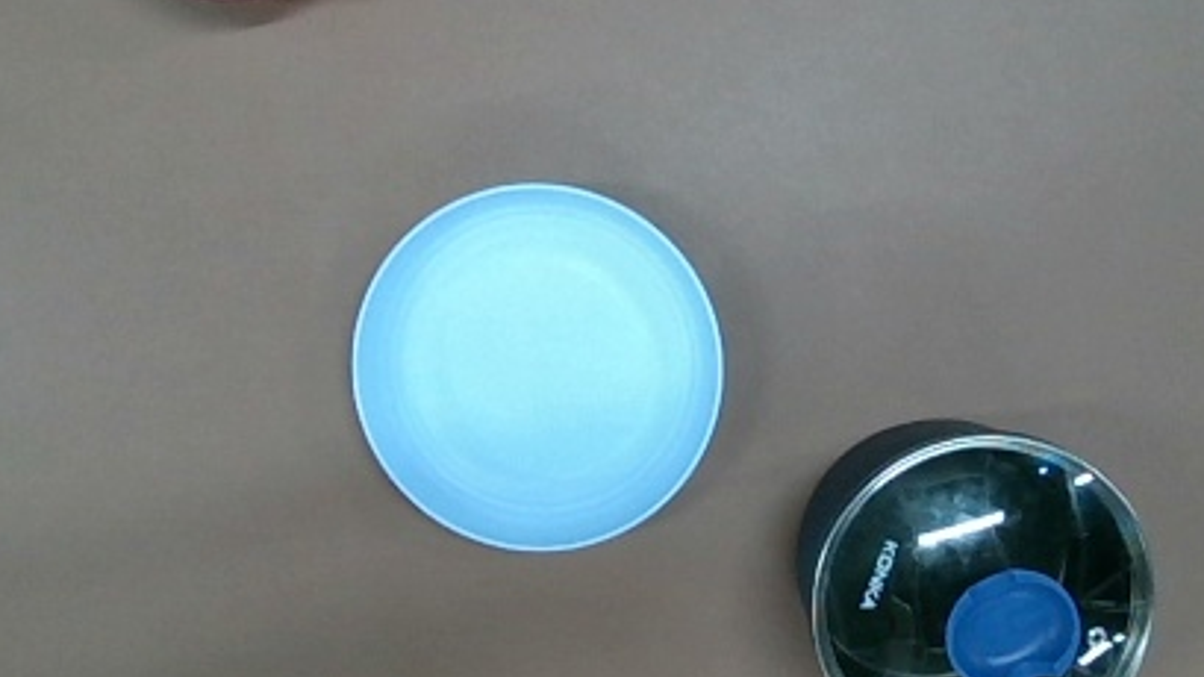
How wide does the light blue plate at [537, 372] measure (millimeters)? 200 millimeters
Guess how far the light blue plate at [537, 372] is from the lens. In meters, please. 0.630 meters
